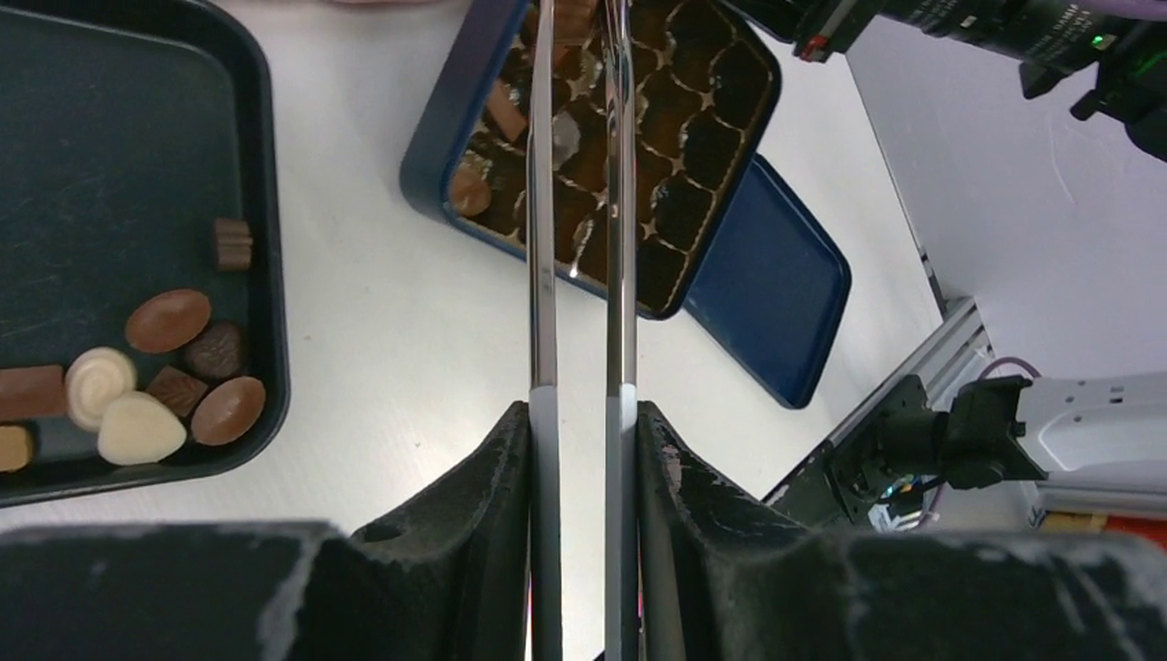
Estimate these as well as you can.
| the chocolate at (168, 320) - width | 2.5 centimetres |
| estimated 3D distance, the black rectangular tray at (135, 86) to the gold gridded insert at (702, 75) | 30.8 centimetres |
